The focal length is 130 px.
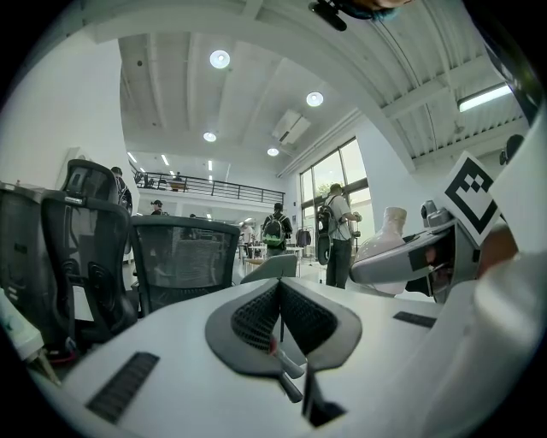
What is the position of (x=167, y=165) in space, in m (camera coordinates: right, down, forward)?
(-4.442, -2.078, 4.182)

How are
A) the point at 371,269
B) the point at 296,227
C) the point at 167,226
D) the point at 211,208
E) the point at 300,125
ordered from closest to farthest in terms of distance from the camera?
1. the point at 371,269
2. the point at 167,226
3. the point at 300,125
4. the point at 211,208
5. the point at 296,227

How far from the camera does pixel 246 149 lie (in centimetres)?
552.1

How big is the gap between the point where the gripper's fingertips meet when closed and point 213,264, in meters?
0.566

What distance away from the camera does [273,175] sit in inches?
257.08

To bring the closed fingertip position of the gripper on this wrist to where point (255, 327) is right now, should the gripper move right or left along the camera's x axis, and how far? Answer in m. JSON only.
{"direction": "left", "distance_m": 0.021}

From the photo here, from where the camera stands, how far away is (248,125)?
14.118 ft

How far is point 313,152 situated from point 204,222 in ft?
18.084

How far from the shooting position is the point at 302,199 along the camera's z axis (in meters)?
6.079

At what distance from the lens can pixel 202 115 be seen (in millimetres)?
3645

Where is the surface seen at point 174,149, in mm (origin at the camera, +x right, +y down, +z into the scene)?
(-4036, -2682, 4064)

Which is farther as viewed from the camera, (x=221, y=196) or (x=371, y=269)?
(x=221, y=196)

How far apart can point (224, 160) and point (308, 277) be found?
5393 millimetres

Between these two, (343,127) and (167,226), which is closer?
(167,226)

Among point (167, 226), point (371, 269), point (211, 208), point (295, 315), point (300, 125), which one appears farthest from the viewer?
point (211, 208)

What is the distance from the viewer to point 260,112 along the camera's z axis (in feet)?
12.527

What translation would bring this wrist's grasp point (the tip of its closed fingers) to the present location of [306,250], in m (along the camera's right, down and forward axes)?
(1.273, 1.373, 5.169)

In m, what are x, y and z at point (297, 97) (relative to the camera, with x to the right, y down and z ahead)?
(0.697, -3.777, 3.252)

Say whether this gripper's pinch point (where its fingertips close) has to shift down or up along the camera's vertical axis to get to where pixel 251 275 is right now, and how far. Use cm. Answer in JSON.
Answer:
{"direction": "down", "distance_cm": 28.0}

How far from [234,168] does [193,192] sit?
2.069 metres

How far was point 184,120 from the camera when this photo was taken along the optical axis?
11.918 ft

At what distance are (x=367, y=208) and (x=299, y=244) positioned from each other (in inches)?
110.13

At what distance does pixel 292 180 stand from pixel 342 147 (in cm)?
276.0

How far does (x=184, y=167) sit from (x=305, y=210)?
562.3 centimetres

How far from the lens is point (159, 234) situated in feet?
1.326

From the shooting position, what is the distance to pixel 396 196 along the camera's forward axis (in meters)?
2.535
